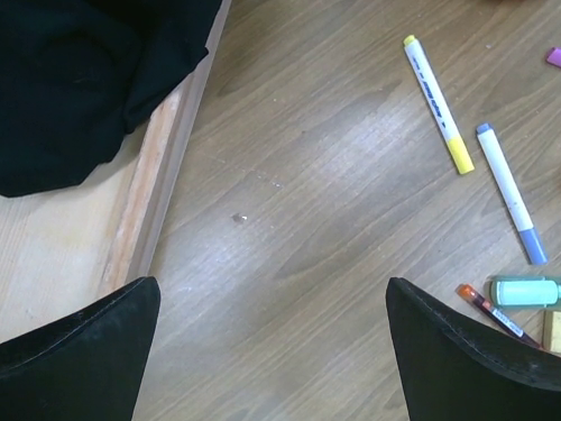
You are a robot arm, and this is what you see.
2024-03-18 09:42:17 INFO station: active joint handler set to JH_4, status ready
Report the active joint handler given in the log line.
The active joint handler is JH_4.
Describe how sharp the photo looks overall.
Fairly clear, slightly soft
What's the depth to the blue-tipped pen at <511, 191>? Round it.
About 35 cm.
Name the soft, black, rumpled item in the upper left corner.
A piece of dark fabric
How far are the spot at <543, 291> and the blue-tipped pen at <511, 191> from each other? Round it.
About 8 cm.
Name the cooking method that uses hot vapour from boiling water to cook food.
Steaming
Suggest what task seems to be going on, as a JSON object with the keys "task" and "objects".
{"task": "picking up or sorting small items on a wooden surface", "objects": ["markers", "teal item"]}
